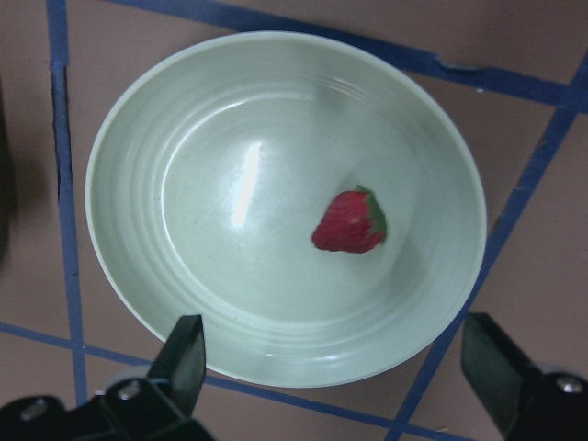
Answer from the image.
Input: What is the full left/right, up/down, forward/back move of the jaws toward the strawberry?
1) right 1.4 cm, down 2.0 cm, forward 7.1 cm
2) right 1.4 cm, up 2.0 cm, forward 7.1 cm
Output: 2) right 1.4 cm, up 2.0 cm, forward 7.1 cm
